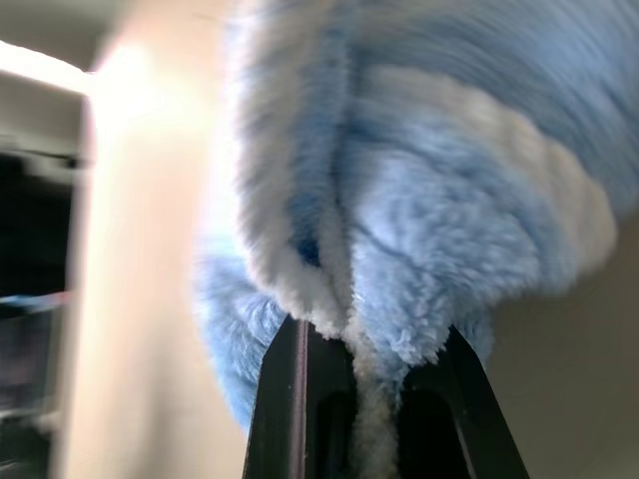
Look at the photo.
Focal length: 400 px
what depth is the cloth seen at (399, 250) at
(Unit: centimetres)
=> 6.0 cm
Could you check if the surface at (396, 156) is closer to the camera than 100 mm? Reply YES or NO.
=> YES
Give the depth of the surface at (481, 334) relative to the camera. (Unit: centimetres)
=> 7.1 cm
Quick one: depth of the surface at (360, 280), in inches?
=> 2.4 in
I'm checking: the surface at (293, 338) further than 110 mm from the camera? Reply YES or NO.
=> NO
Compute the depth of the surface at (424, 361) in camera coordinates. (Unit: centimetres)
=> 6.2 cm
